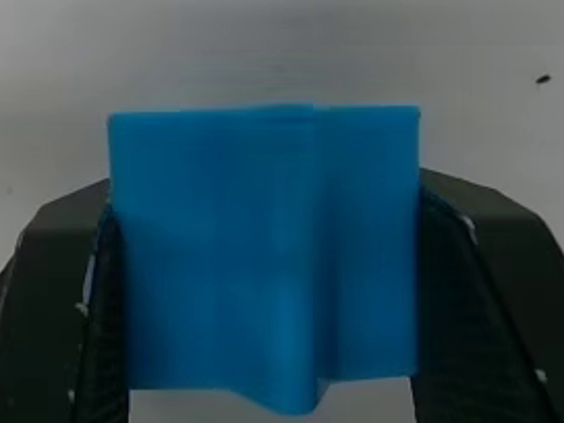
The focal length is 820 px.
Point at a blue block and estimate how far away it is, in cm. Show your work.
Pixel: (264, 249)
Edges: (264, 106), (264, 407)
Size in pixels = 407 - 106 = 301 px
True size ≈ 2.9 cm
Distance = focal length * true size / size in pixels = 820 * 2.9 / 301 = 7.9 cm
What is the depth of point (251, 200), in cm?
7.9
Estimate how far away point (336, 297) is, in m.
0.082
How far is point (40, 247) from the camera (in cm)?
7.5
